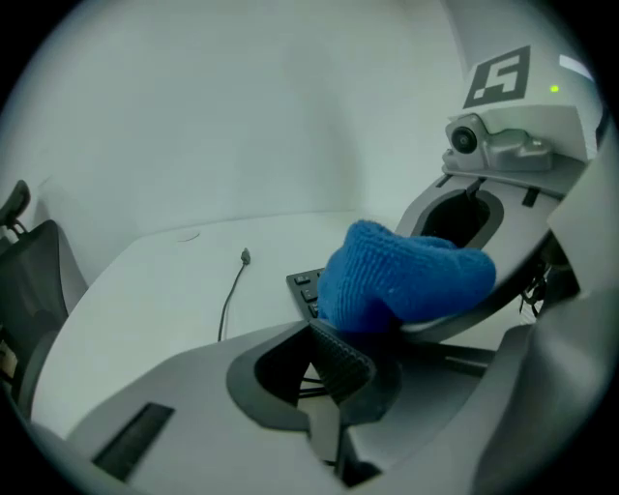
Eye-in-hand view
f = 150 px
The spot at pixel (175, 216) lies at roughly 32.2 cm from the camera.
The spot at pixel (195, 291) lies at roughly 16.1 cm from the camera.
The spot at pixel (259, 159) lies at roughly 36.7 cm from the camera.
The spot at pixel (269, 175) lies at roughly 40.0 cm from the camera.
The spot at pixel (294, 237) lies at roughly 32.4 cm from the camera.
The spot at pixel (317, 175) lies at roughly 46.4 cm from the camera.
